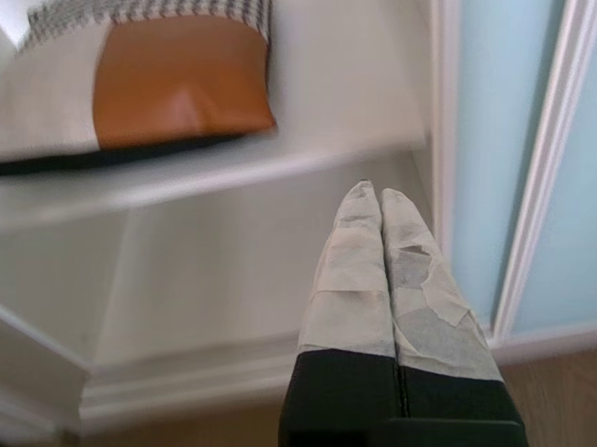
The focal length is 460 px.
1. Suppose the arm on whichever side of the frame is closer handles the cushion at <130, 84>. Is that the right-side arm?
no
2. Which side edge, right or left, could the rust-brown leather reach only after the longer sideways trip?
right
